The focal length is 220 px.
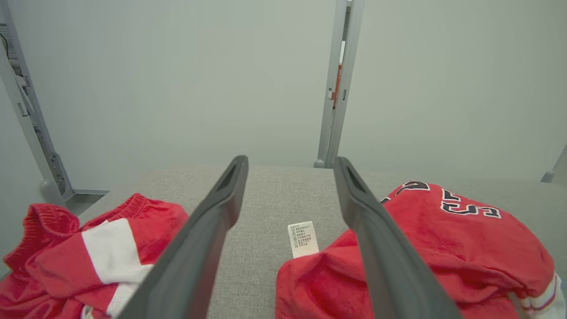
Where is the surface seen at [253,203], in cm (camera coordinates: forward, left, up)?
(35.5, 4.8, -7.1)

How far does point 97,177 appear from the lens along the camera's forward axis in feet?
2.75

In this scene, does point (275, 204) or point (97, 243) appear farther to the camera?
point (275, 204)

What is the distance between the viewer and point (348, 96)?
0.72 meters

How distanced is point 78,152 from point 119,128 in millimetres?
208

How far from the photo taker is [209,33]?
0.64 metres

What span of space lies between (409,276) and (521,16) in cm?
103.0

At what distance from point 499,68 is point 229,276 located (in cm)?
99.7

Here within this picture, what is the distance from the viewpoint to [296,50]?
65.9cm

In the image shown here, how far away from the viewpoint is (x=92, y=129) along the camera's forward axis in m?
0.76

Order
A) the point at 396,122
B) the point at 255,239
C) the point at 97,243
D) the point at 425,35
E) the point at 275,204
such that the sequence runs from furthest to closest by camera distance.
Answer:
the point at 396,122, the point at 425,35, the point at 275,204, the point at 255,239, the point at 97,243

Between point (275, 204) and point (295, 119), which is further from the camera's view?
point (295, 119)

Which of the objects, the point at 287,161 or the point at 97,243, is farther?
the point at 287,161

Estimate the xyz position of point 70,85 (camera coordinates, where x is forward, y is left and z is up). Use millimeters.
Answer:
(689, 712, 246)

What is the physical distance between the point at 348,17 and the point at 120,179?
995 mm

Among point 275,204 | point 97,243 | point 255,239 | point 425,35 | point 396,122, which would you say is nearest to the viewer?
point 97,243

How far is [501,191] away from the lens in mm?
432

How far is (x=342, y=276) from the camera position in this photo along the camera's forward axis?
0.631ft

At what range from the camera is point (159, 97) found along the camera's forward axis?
2.347 feet

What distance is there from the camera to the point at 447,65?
2.224ft

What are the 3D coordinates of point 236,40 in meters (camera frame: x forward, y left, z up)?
(0.646, 0.142, 0.361)

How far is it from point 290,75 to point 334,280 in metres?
0.62
